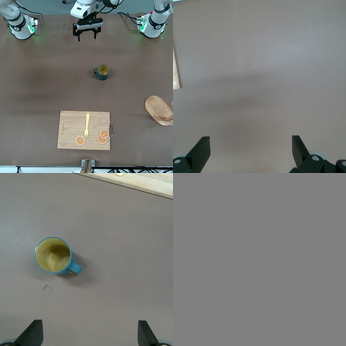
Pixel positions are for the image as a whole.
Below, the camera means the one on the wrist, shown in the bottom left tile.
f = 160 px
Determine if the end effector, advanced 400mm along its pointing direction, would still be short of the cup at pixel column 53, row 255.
Nope

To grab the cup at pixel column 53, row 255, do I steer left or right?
Left

